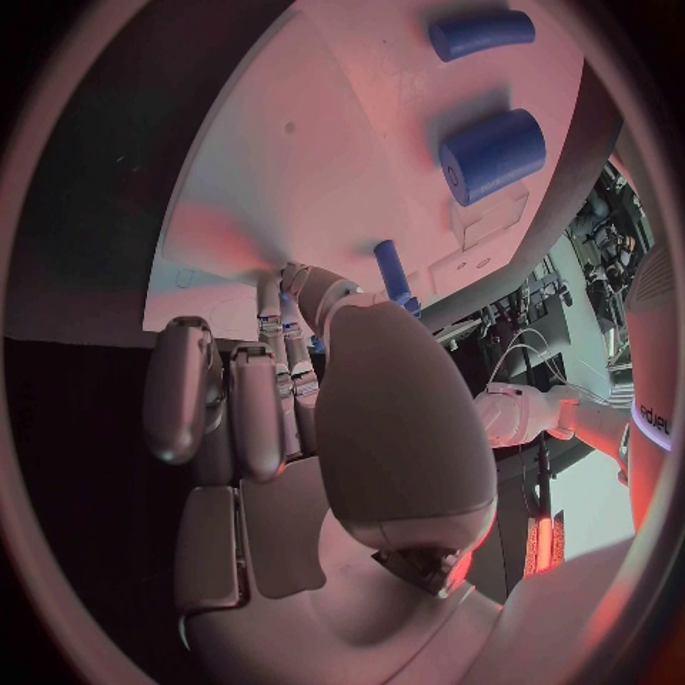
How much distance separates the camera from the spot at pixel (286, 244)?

116 mm.

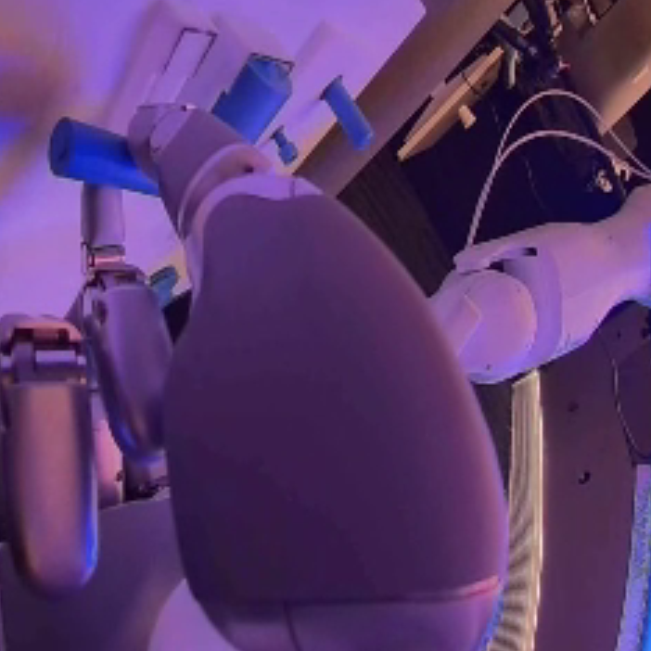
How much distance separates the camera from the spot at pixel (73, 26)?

76 mm.

